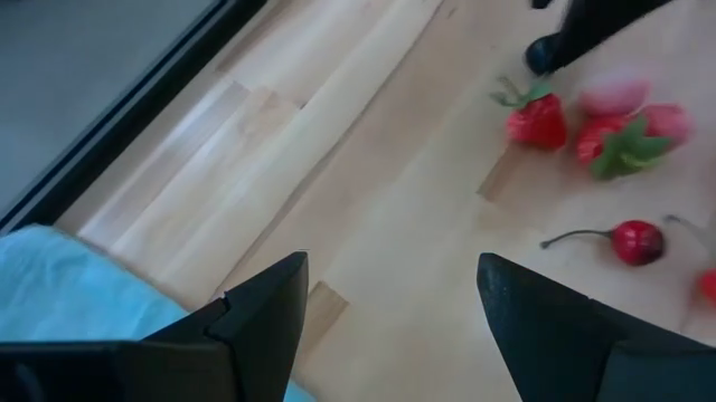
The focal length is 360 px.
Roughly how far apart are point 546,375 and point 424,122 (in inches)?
7.37

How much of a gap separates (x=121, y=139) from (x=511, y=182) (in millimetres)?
277

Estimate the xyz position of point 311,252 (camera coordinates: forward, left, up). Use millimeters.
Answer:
(221, 30, -30)

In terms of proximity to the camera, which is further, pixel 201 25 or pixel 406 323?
pixel 201 25

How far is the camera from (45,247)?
0.24 m

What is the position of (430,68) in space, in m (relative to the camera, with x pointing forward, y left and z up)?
(0.253, -0.048, 0.095)

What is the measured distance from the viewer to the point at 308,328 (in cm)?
20.5

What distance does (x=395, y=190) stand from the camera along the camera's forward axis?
22.5 cm

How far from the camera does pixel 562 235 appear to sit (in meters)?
0.20

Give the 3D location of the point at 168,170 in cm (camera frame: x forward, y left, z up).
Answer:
(26.0, 13.9, 2.4)

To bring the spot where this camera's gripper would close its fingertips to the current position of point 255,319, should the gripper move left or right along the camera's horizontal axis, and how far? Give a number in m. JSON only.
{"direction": "left", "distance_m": 0.030}

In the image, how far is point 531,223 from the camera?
0.672 ft

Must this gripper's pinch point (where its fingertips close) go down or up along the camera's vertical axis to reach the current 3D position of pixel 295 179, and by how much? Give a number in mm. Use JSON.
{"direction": "up", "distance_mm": 35}

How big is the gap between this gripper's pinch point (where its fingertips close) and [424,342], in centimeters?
10.3

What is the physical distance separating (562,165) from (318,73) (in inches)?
6.95

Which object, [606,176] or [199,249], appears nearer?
[606,176]

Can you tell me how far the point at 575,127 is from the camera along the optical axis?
21.9cm

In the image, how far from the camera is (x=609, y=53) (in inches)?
9.23

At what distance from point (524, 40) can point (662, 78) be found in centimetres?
8.6

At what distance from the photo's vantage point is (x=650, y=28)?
23.6cm

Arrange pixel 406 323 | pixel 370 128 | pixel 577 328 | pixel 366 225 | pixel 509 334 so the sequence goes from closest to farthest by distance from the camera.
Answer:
1. pixel 577 328
2. pixel 509 334
3. pixel 406 323
4. pixel 366 225
5. pixel 370 128

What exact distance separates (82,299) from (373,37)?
0.27 m

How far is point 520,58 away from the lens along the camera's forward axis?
24.3 cm

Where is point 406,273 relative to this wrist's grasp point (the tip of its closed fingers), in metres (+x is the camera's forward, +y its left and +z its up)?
(0.097, -0.016, -0.020)

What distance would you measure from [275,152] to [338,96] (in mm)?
59

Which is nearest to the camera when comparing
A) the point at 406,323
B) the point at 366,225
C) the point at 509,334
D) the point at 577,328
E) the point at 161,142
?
the point at 577,328

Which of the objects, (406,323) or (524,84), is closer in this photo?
(406,323)
